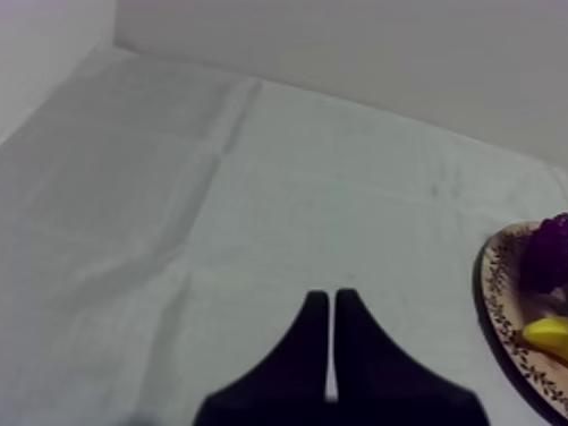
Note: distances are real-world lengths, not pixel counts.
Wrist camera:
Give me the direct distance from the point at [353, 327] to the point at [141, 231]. About 31.3 centimeters.
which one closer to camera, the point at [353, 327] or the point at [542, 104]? The point at [353, 327].
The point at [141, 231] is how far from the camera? About 37.7 centimeters.
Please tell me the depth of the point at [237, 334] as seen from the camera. About 31.9 centimeters.
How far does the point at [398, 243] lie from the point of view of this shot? About 43.7 centimeters.
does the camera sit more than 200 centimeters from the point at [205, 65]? Nope.
